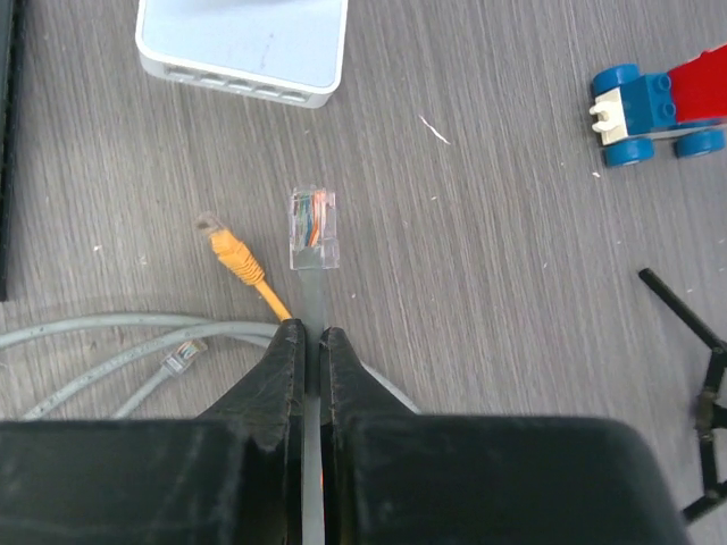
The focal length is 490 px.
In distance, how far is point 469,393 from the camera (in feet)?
0.99

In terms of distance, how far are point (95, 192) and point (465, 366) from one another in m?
0.23

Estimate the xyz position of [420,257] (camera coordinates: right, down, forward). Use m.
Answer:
(0.033, -0.009, 0.296)

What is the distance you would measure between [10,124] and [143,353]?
130mm

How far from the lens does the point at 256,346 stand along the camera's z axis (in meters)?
0.26

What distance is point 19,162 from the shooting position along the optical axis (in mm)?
225

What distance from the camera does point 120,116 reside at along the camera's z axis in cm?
24.2

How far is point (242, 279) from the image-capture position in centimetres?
24.8

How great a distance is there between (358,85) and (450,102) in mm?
60

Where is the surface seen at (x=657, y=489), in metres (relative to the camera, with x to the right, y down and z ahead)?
(0.019, 0.014, 0.034)

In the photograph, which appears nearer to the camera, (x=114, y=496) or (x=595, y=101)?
(x=114, y=496)

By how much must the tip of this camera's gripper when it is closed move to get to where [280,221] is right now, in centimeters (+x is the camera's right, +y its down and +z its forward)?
(-3.1, -4.8, 12.0)

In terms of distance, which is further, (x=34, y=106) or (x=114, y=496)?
(x=34, y=106)

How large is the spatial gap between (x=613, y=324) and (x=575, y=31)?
0.20 m

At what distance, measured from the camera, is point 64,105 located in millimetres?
233

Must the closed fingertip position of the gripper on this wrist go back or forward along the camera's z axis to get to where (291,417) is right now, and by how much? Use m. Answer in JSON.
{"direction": "back", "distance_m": 0.070}

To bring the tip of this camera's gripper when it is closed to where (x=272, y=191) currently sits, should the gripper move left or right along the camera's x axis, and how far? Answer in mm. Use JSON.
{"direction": "left", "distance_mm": 36}

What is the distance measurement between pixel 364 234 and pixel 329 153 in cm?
5.0

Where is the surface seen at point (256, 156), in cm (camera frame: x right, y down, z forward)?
(-5.9, -6.4, 26.6)

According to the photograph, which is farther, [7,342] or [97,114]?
[97,114]

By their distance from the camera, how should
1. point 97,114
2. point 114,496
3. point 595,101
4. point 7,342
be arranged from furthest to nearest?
point 595,101, point 97,114, point 7,342, point 114,496

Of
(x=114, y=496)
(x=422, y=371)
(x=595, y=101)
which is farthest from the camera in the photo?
(x=595, y=101)

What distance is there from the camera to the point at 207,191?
0.26 metres

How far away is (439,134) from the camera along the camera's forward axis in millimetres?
306

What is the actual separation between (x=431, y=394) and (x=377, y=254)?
0.09 metres

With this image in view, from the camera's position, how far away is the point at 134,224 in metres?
0.24

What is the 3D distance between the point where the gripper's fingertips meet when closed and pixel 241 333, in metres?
0.10
